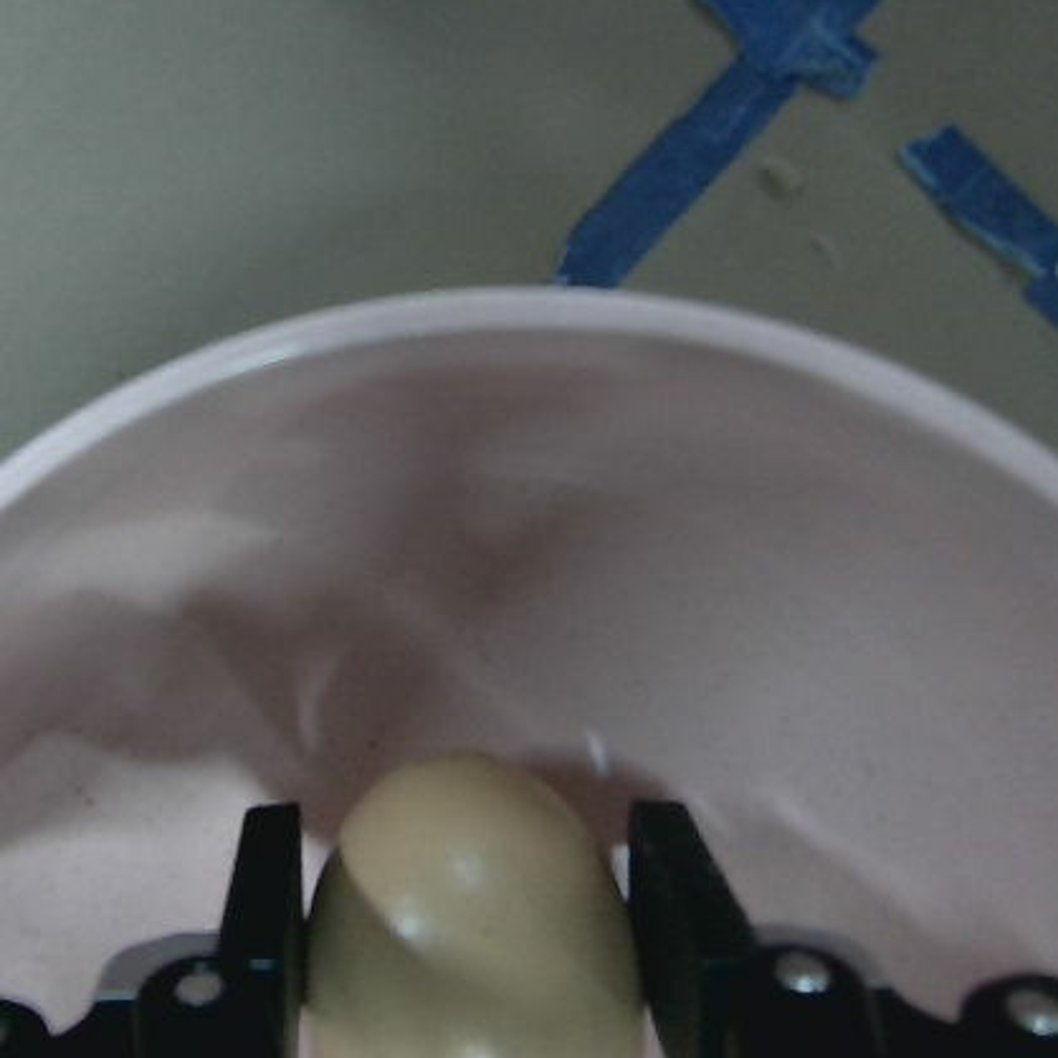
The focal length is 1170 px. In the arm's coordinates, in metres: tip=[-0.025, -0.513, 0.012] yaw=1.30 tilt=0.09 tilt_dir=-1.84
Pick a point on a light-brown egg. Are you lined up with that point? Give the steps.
Light-brown egg: pixel (472, 922)
Spot straight below the gripper: (462, 877)
Offset right in the picture ≈ 0.002 m
Offset up in the picture ≈ 0.008 m, ignoring height (the point only appears below the landing spot because of the viewpoint)
Picture right, in the arm's axes = (cos(yaw), sin(yaw)) = (cos(1.30), sin(1.30)) = (0.267, 0.964)
Picture up, in the arm's axes = (-sin(yaw), cos(yaw)) = (-0.964, 0.267)
Move = offset right × picture right + offset up × picture up = 0.002 × (0.267, 0.964) + 0.008 × (-0.964, 0.267) = (-0.007, 0.004) m
Goal = tip + move = (-0.025, -0.513) + (-0.007, 0.004) = (-0.032, -0.509) m
Distance to move = √((-0.007)² + 0.004²) = 0.008 m
Lined up (within 0.02 m)? 0.008 < 0.02, so yes
